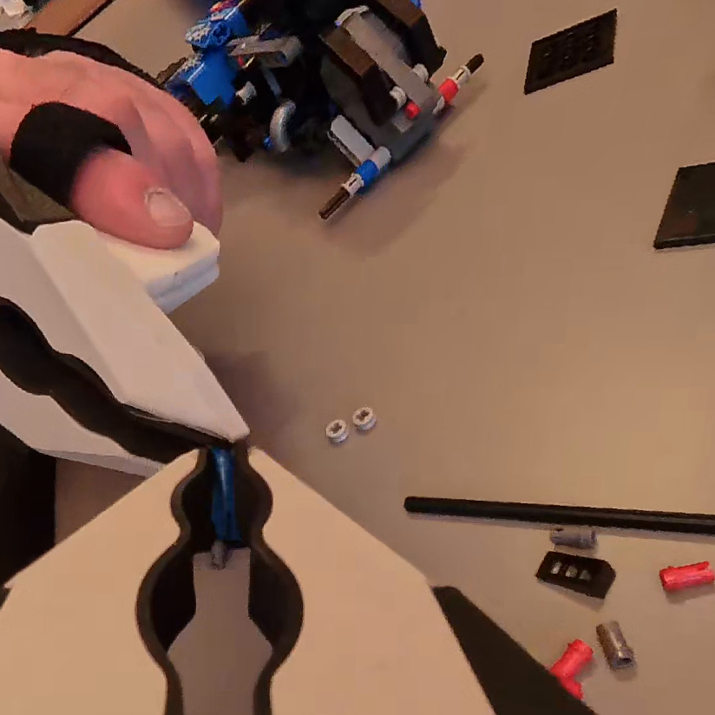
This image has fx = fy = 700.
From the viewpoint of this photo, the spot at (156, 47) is 63.3 centimetres away.
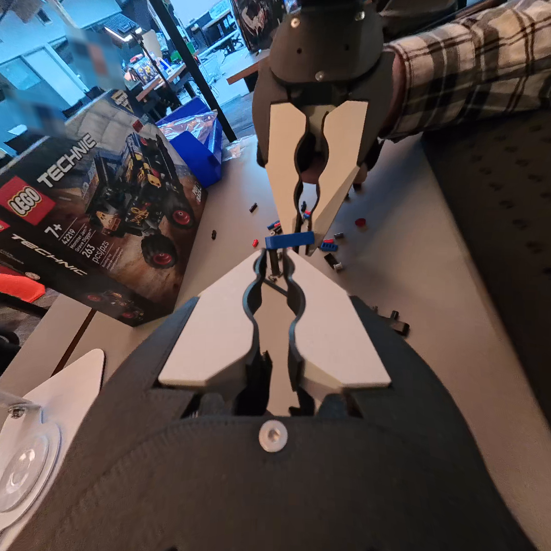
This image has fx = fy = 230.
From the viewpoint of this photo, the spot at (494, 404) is 13.4 centimetres away.
